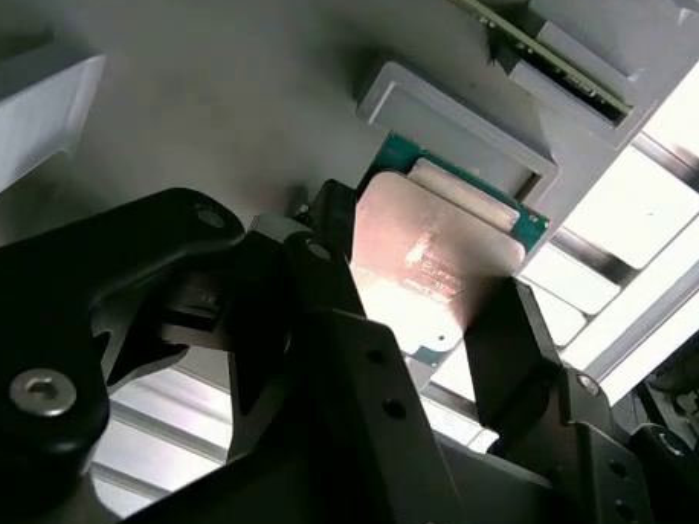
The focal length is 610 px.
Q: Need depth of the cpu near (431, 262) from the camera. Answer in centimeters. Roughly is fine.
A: Depth: 15 centimeters.
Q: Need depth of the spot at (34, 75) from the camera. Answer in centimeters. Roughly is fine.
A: Depth: 15 centimeters.
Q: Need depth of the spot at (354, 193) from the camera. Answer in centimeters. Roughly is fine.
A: Depth: 14 centimeters.
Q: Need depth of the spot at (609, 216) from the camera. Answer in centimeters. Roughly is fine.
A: Depth: 20 centimeters.
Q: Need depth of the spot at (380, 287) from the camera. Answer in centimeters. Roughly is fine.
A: Depth: 15 centimeters.
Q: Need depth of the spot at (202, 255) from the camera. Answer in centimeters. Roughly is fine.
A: Depth: 10 centimeters.
